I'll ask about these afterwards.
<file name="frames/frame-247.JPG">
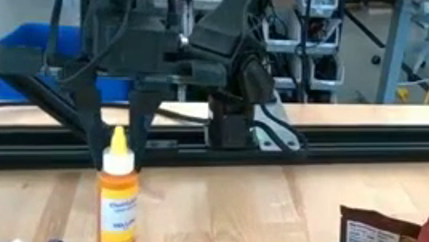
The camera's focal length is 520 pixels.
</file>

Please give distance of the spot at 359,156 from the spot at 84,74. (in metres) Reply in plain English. distance from the spot at 359,156 to the spot at 84,74 is roughly 0.364 m
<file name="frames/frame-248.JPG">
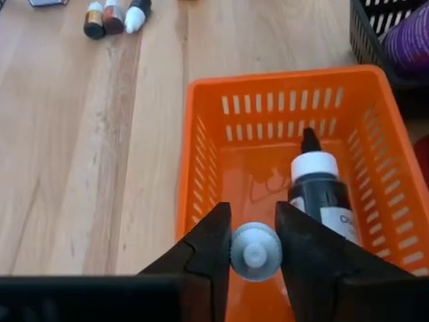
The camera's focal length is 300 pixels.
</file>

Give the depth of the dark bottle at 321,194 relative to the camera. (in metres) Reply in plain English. The dark bottle at 321,194 appears at a camera distance of 0.156 m.
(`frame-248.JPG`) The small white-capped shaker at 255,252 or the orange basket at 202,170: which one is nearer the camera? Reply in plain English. Of the small white-capped shaker at 255,252 and the orange basket at 202,170, the camera is closer to the small white-capped shaker.
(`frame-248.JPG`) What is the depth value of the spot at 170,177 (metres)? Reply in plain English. The scene depth at the spot at 170,177 is 0.218 m.
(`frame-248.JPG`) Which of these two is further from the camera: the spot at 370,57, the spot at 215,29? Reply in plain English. Looking at the spot at 370,57 and the spot at 215,29, the one further back is the spot at 215,29.
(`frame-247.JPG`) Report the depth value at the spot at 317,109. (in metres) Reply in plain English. The spot at 317,109 is at a depth of 0.769 m.
